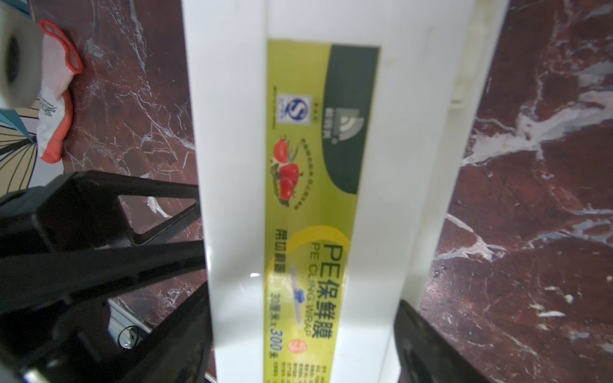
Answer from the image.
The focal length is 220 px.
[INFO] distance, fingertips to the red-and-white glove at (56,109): 428 mm
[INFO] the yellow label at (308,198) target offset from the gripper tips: right by 2 mm, up by 52 mm, forward by 2 mm
